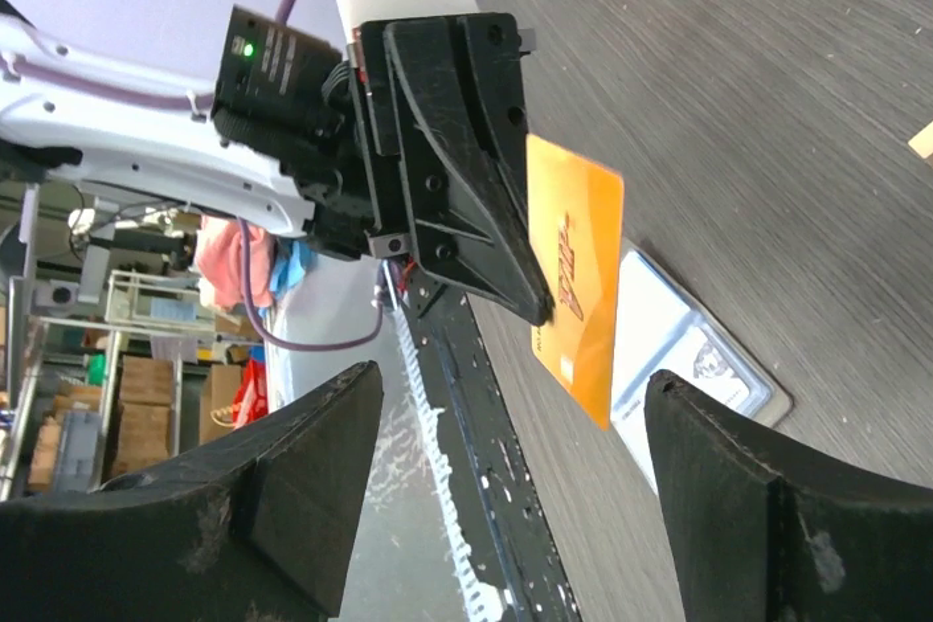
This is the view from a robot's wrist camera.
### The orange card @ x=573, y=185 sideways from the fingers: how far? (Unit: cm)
1.7 cm to the right, approximately.

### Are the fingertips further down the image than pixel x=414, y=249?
Yes.

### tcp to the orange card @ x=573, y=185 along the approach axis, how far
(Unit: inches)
1.9 in in the pointing direction.

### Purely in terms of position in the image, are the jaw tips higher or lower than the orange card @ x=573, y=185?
The jaw tips are lower in the image.

